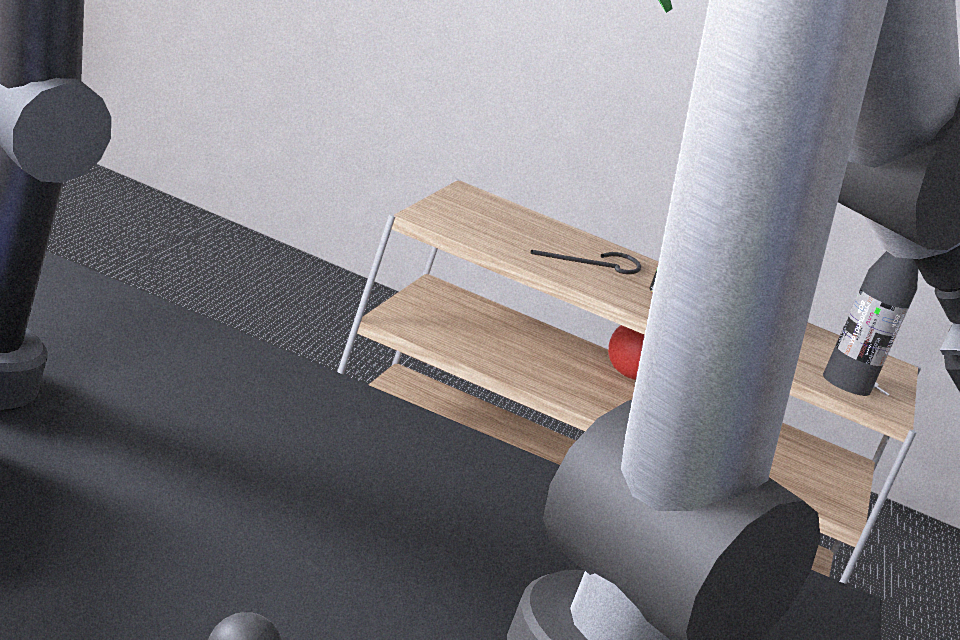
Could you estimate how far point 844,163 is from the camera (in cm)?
80.9

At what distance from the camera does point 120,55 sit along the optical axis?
4046mm

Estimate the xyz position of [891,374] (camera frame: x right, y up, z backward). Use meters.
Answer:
(0.516, -0.068, -2.043)

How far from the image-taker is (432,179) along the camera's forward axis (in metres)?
3.900

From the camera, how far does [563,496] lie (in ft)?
3.074

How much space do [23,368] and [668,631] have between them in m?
0.438

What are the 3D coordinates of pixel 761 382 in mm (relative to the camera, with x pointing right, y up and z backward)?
(147, -33, -850)

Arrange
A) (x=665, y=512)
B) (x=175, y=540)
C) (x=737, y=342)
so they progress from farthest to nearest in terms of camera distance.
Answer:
(x=175, y=540) → (x=665, y=512) → (x=737, y=342)

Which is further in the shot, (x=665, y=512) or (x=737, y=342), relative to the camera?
(x=665, y=512)

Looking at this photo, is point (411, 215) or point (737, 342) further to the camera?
point (411, 215)

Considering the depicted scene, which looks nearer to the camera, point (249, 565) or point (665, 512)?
point (665, 512)

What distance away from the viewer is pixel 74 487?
3.216ft

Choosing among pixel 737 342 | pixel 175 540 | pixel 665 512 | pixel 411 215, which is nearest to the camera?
pixel 737 342

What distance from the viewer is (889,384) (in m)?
1.999

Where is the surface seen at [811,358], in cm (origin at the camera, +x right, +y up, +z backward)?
(40.5, -4.7, -199.2)

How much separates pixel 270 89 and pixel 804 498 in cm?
233.1

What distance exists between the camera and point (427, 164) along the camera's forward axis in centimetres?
389.5

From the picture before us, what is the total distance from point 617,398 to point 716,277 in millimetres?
1245

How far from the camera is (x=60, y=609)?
858 millimetres

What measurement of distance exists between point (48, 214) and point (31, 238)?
0.060 ft

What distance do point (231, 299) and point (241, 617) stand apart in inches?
109.41

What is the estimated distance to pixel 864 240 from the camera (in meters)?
3.656

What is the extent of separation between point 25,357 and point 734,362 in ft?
1.529
